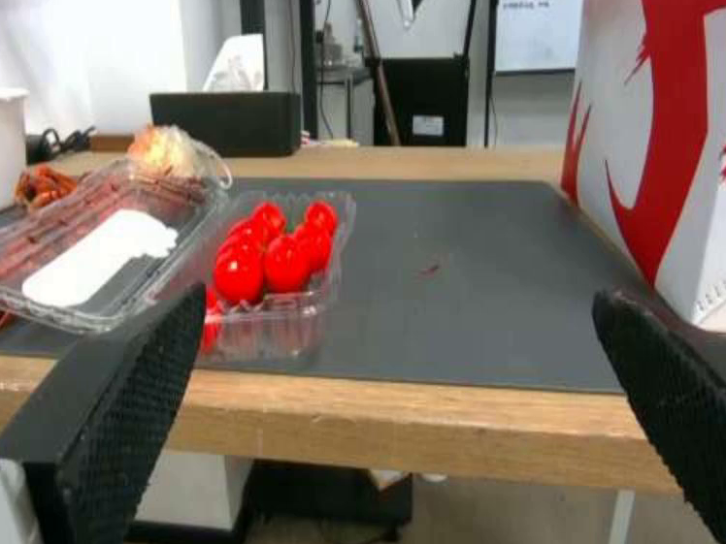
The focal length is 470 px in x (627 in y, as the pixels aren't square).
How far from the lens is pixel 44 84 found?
88.3 cm

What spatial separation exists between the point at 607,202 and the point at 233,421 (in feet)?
1.048

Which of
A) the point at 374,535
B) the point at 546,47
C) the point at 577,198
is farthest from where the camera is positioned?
the point at 546,47

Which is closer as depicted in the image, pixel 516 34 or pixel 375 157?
pixel 375 157

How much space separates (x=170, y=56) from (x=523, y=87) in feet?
7.364

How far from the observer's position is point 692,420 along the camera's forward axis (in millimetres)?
87

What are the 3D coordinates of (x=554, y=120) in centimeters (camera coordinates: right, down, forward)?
(108.6, -64.3, 266.7)

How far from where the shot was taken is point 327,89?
5.989ft

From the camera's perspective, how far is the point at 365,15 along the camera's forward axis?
251.6 centimetres

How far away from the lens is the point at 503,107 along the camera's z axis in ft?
8.801

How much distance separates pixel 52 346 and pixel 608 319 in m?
0.284

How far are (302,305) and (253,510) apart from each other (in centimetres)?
110.4

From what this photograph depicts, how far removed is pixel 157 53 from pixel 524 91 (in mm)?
2279

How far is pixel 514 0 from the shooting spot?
2.347 m

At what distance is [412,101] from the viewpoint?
270.0cm

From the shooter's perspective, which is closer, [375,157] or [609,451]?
[609,451]

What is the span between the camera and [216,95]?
741mm

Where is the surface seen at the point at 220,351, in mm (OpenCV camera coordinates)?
(-73, 31, 242)

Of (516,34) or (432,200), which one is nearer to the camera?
(432,200)

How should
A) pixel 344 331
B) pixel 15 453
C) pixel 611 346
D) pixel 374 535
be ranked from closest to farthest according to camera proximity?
pixel 15 453 < pixel 611 346 < pixel 344 331 < pixel 374 535

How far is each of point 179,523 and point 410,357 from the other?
1.090 m

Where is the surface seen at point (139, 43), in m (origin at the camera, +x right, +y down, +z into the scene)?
(-0.383, -0.294, 0.800)

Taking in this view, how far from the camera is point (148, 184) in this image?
1.345 feet
